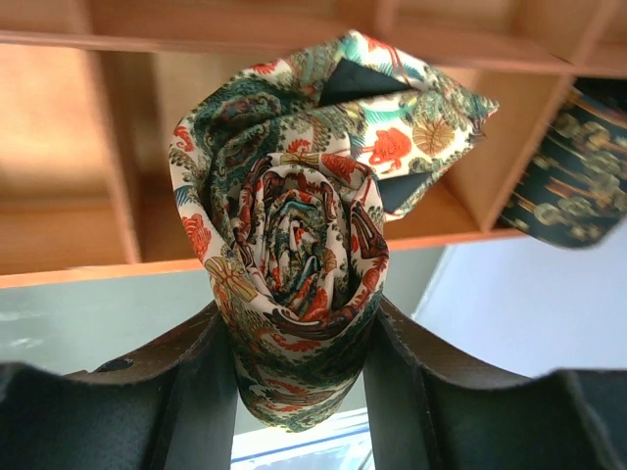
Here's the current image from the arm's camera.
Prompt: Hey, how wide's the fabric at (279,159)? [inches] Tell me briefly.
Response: The breadth of the fabric at (279,159) is about 2.5 inches.

